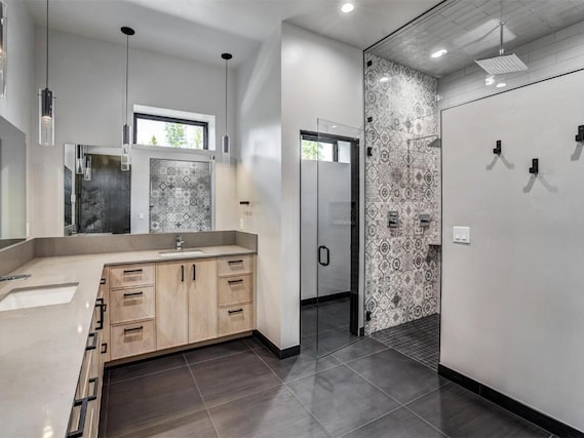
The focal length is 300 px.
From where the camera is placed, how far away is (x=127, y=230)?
3.16 metres

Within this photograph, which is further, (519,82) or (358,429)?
(519,82)

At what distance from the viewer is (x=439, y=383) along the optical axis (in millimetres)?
2509

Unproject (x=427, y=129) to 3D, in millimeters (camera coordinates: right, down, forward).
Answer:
(1666, -1105, 3823)

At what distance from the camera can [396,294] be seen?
3634 millimetres

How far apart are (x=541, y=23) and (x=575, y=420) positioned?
3.12 metres

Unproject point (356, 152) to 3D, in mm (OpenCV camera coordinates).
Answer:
(682, -712, 3261)

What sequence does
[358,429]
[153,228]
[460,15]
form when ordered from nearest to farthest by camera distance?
[358,429], [460,15], [153,228]

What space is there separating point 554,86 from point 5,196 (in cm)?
371

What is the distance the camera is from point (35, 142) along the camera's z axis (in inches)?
108

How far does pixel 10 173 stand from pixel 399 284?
12.5 feet

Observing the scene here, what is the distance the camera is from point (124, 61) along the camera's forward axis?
10.3 feet

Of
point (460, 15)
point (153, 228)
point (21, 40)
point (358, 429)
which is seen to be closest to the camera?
point (358, 429)

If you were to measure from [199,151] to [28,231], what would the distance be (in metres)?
1.81

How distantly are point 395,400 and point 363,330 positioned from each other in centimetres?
114

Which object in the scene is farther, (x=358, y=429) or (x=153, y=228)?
(x=153, y=228)

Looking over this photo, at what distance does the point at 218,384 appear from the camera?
243 cm

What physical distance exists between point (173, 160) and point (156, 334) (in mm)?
1864

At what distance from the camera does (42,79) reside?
110 inches

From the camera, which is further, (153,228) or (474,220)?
(153,228)

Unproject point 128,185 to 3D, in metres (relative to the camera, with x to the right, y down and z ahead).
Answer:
(-1.75, -0.36, 3.16)

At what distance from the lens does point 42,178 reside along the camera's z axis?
2786mm

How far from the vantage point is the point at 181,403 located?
216 cm
